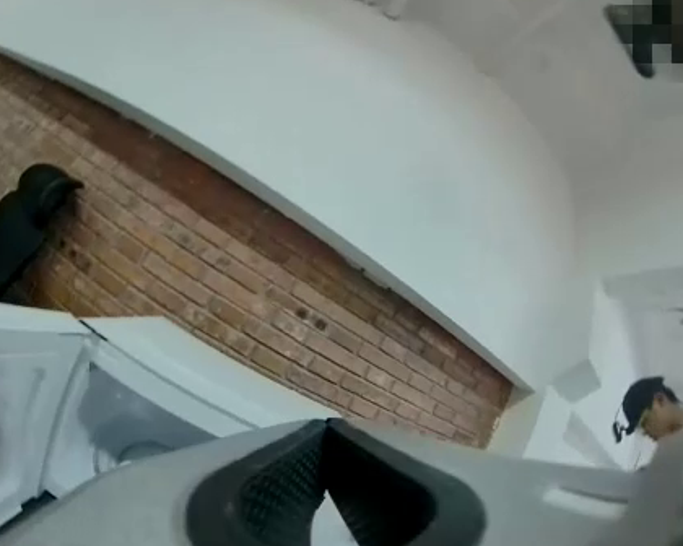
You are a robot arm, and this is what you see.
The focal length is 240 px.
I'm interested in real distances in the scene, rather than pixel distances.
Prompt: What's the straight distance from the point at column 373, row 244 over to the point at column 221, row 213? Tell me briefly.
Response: Around 480mm, point to point.

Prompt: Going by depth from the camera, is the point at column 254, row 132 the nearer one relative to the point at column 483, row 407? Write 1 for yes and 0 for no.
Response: 1

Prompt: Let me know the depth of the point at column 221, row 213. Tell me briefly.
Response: Roughly 720mm.

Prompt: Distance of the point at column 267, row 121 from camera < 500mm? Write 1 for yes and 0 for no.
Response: 0

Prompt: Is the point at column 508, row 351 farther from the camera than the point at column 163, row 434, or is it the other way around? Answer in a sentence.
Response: The point at column 508, row 351 sits farther back.

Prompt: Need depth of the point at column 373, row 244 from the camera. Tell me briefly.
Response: About 738mm.

